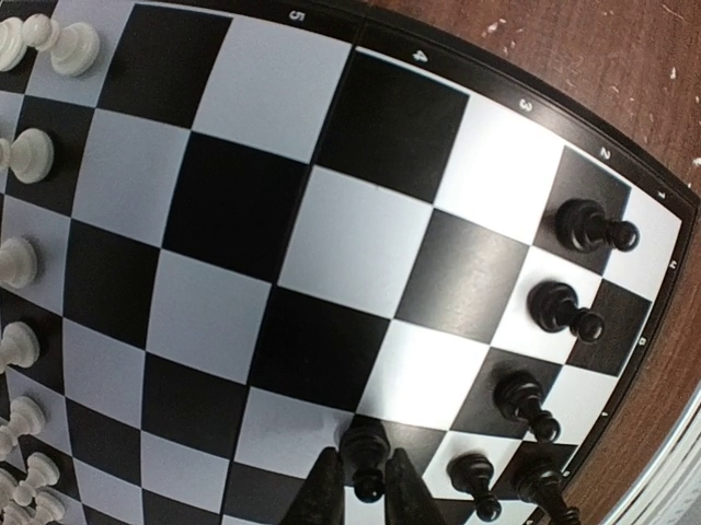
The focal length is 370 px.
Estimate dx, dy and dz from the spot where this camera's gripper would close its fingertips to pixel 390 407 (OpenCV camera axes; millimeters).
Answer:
(8, -13, 12)

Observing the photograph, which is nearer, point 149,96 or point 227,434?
point 149,96

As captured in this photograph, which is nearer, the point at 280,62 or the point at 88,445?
the point at 280,62

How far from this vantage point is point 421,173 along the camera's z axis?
8.9 cm

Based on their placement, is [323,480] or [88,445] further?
[88,445]

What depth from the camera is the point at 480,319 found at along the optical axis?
0.100 metres

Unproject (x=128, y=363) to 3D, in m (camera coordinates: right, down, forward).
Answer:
(-0.070, 0.027, 0.094)

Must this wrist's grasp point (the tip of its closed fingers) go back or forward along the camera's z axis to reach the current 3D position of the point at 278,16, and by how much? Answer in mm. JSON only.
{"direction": "back", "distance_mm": 17}

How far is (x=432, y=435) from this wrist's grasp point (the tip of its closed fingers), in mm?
27

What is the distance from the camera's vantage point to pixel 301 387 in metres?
0.100

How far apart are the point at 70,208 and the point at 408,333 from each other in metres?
0.103

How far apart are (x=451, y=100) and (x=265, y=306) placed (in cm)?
7.2

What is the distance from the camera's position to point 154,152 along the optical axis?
8.1cm

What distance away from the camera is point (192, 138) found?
0.268ft

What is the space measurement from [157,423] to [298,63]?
0.114 meters

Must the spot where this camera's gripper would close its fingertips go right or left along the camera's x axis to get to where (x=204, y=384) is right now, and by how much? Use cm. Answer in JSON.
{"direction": "left", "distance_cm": 4.7}

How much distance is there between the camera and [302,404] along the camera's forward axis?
102 millimetres

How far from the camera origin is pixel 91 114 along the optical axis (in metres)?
0.076

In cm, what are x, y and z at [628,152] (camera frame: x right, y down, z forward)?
(8.6, -3.9, 9.3)

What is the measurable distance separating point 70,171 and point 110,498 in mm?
126

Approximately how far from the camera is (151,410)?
0.323 feet

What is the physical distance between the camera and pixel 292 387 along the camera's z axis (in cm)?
10.0

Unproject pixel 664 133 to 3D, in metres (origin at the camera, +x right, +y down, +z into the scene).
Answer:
(0.125, -0.057, 0.109)

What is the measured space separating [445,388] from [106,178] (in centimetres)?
11.4

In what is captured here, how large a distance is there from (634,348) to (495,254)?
76 mm
